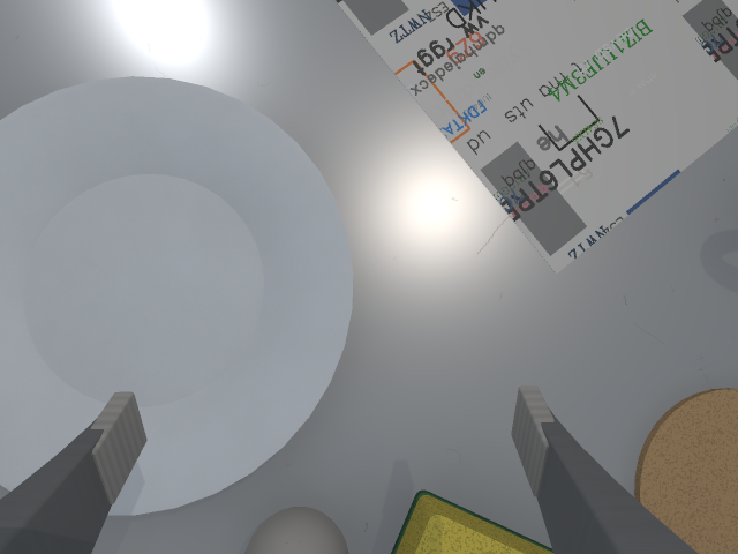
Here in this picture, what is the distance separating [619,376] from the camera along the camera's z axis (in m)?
0.223

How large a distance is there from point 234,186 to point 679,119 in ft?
0.707

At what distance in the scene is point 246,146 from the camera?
211 millimetres

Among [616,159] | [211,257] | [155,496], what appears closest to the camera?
[155,496]

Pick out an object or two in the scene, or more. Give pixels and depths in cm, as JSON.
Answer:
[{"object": "plate", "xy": [164, 283], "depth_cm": 21.1}]

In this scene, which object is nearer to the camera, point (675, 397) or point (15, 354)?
point (15, 354)

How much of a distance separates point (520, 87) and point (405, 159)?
0.222ft

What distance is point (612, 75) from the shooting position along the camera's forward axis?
9.50 inches

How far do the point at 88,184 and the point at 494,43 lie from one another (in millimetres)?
198

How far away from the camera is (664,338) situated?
226 millimetres

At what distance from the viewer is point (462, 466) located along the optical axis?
8.39 inches

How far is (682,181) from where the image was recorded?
237 millimetres

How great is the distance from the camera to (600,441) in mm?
218

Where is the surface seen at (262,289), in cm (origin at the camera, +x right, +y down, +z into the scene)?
(-4.6, 0.5, 21.3)

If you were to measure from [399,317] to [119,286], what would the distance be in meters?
0.121

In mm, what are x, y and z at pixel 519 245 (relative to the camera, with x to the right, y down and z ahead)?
(70, -15, 227)

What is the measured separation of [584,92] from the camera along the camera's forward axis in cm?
23.9

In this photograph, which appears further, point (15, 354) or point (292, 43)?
point (292, 43)
